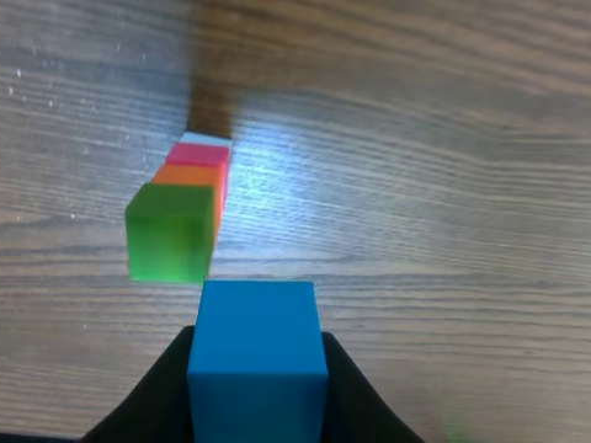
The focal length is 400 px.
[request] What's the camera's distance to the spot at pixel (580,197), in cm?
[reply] about 25.4 centimeters
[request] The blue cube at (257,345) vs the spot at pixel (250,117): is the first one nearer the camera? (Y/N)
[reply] Y
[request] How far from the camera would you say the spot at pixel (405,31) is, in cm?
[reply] about 20.6 centimeters
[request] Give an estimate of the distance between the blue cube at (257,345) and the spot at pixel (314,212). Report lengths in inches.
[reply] about 6.7 inches
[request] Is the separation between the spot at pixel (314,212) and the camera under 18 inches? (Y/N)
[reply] Y
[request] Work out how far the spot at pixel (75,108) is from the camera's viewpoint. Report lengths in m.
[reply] about 0.205 meters
